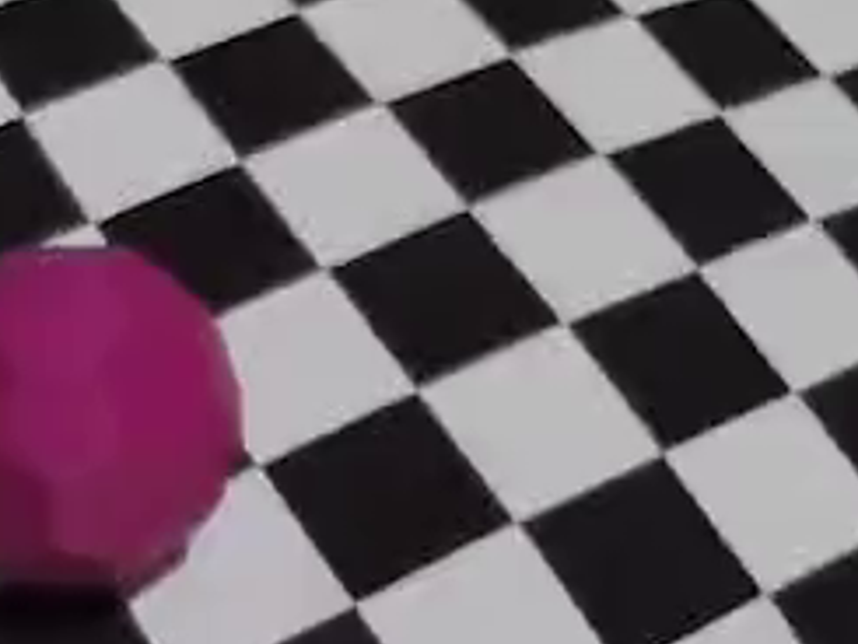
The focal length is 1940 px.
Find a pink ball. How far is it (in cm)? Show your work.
Pixel: (71, 407)
Edge pixels: (71, 250), (71, 586)
Apparent size = 586 − 250 = 336 px
Real size ≈ 3.2 cm
Depth = focal length × real size / apparent size = 1940 × 3.2 / 336 = 18.5 cm
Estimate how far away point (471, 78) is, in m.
0.239
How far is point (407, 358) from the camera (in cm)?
21.5
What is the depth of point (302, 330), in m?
0.217
